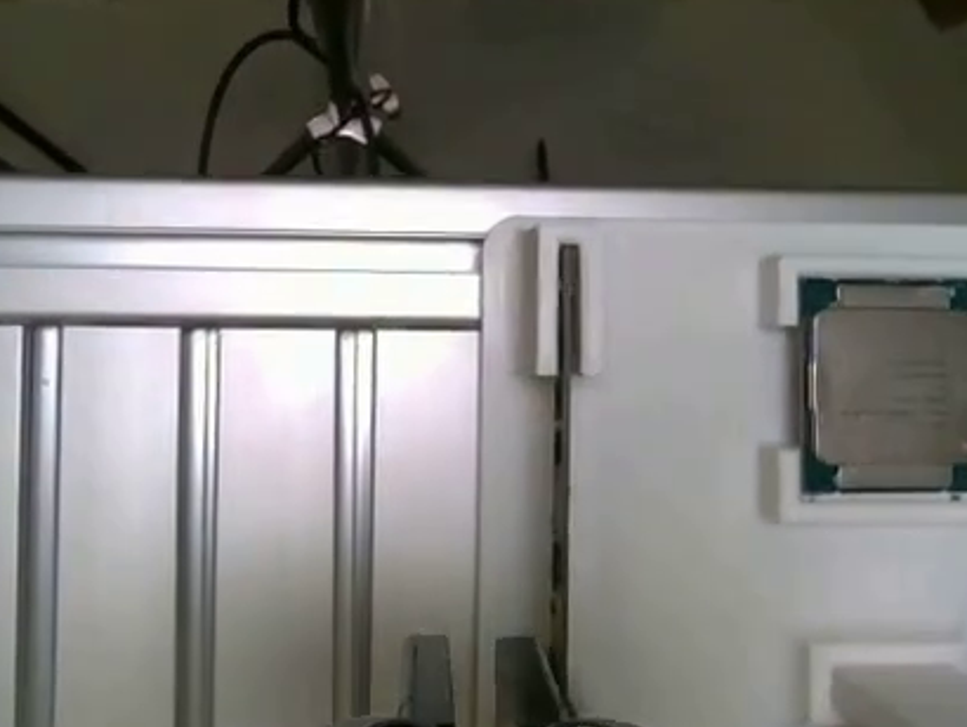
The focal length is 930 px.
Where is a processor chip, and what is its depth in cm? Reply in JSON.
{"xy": [892, 352], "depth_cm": 22.2}
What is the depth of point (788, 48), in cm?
112.4
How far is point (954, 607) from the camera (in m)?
0.231
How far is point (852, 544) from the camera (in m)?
0.231
